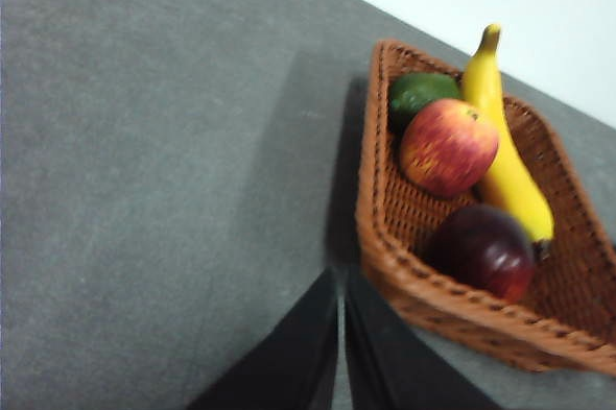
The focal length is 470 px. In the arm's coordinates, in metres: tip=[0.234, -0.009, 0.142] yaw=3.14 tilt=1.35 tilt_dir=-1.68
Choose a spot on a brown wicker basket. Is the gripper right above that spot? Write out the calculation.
Brown wicker basket: pixel (392, 269)
Where the gripper would land: below the picture
Gap right in the picture ≈ 0.053 m
Gap up in the picture ≈ 0.074 m
Picture right, in the arm's axes = (cos(yaw), sin(yaw)) = (cos(3.14), sin(3.14)) = (-1.000, 0.002)
Picture up, in the arm's axes = (-sin(yaw), cos(yaw)) = (-0.002, -1.000)
Move = gap right · picture right + gap up · picture up = 0.053 · (-1.000, 0.002) + 0.074 · (-0.002, -1.000) = (-0.053, -0.074) m
New position = tip + move = (0.234, -0.009) + (-0.053, -0.074) = (0.181, -0.083) m
Length of the move = √((-0.053)² + (-0.074)²) = 0.091 m
Lined up (within 0.02 m)? 0.091 ≥ 0.02, so no
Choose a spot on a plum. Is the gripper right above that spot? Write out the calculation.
Plum: pixel (487, 252)
Where the gripper would land: below the picture
Gap right in the picture ≈ 0.115 m
Gap up in the picture ≈ 0.109 m
Picture right, in the arm's axes = (cos(yaw), sin(yaw)) = (cos(3.14), sin(3.14)) = (-1.000, 0.002)
Picture up, in the arm's axes = (-sin(yaw), cos(yaw)) = (-0.002, -1.000)
Move = gap right · picture right + gap up · picture up = 0.115 · (-1.000, 0.002) + 0.109 · (-0.002, -1.000) = (-0.115, -0.109) m
New position = tip + move = (0.234, -0.009) + (-0.115, -0.109) = (0.119, -0.118) m
Length of the move = √((-0.115)² + (-0.109)²) = 0.158 m
Lined up (within 0.02 m)? 0.158 ≥ 0.02, so no
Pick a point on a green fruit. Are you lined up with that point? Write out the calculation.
Green fruit: pixel (423, 92)
Where the gripper would land: below the picture
Gap right in the picture ≈ 0.096 m
Gap up in the picture ≈ 0.278 m
Picture right, in the arm's axes = (cos(yaw), sin(yaw)) = (cos(3.14), sin(3.14)) = (-1.000, 0.002)
Picture up, in the arm's axes = (-sin(yaw), cos(yaw)) = (-0.002, -1.000)
Move = gap right · picture right + gap up · picture up = 0.096 · (-1.000, 0.002) + 0.278 · (-0.002, -1.000) = (-0.097, -0.278) m
New position = tip + move = (0.234, -0.009) + (-0.097, -0.278) = (0.137, -0.287) m
Length of the move = √((-0.097)² + (-0.278)²) = 0.294 m
Lined up (within 0.02 m)? 0.294 ≥ 0.02, so no
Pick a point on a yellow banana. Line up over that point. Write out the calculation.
Yellow banana: pixel (506, 151)
Where the gripper would land: below the picture
Gap right in the picture ≈ 0.179 m
Gap up in the picture ≈ 0.254 m
Picture right, in the arm's axes = (cos(yaw), sin(yaw)) = (cos(3.14), sin(3.14)) = (-1.000, 0.002)
Picture up, in the arm's axes = (-sin(yaw), cos(yaw)) = (-0.002, -1.000)
Move = gap right · picture right + gap up · picture up = 0.179 · (-1.000, 0.002) + 0.254 · (-0.002, -1.000) = (-0.180, -0.254) m
New position = tip + move = (0.234, -0.009) + (-0.180, -0.254) = (0.054, -0.263) m
Length of the move = √((-0.180)² + (-0.254)²) = 0.311 m
Lined up before the move (within 0.02 m)? 0.311 ≥ 0.02, so no
